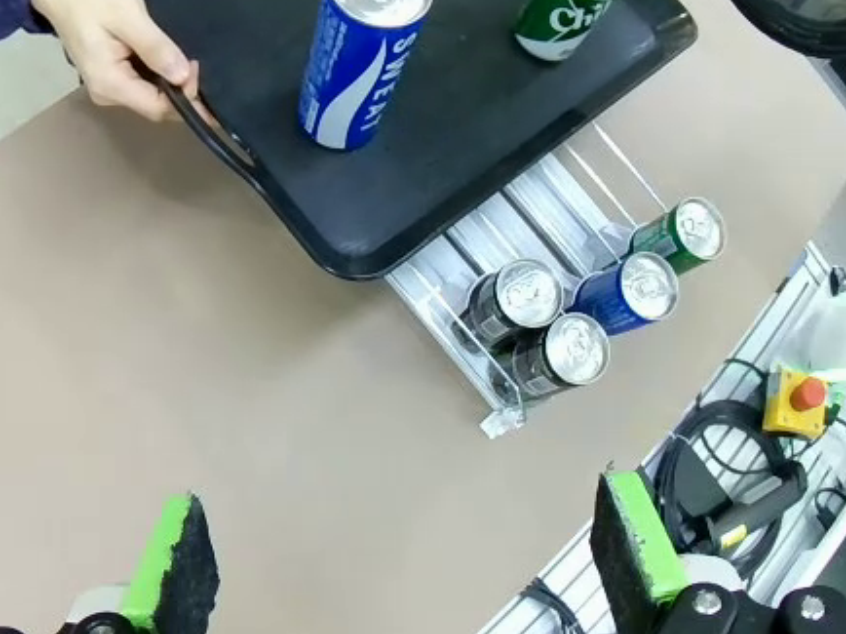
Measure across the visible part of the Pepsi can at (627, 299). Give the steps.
True size ~ 4.8 cm
Endpoints: (612, 268), (641, 326)
Apparent size = sqrt((641 - 612)**2 + (326 - 268)**2) = 65 px
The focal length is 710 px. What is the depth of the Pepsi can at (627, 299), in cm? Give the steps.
Depth = focal length * true size / apparent size = 710 * 4.8 / 65 = 52.4 cm
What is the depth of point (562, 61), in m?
0.547
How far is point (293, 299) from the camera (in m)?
0.587
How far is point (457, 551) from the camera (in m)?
0.561
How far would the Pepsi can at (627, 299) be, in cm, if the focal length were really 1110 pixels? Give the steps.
Depth = focal length * true size / apparent size = 1110 * 4.8 / 65 = 82.0 cm
